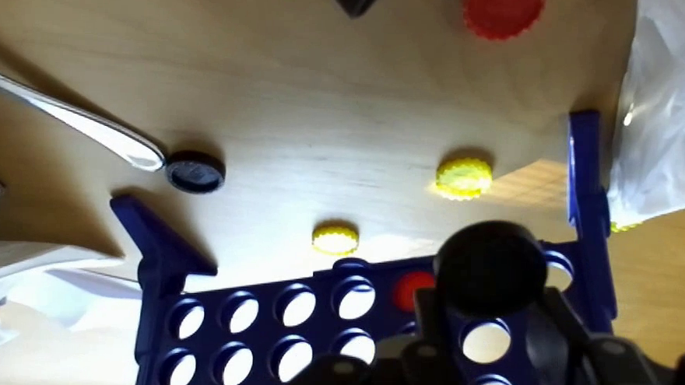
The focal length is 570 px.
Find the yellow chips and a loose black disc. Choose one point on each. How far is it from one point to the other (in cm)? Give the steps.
Yellow chips: pixel (464, 178), depth ~ 32.0 cm
Loose black disc: pixel (196, 172), depth ~ 31.1 cm
Offset across the image ~ 14.7 cm
Depth offset = 32.0 - 31.1 = 0.9 cm
Straight-line distance = sqrt(offset across the image**2 + depth offset**2) = sqrt(14.7**2 + 0.9**2) = 14.7 cm
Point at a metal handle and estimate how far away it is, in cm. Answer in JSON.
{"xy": [92, 128], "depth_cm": 28.2}
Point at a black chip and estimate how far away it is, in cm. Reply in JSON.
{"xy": [490, 269], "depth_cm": 17.0}
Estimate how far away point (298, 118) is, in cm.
28.4
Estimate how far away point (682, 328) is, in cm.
52.8
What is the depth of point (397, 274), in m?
0.313
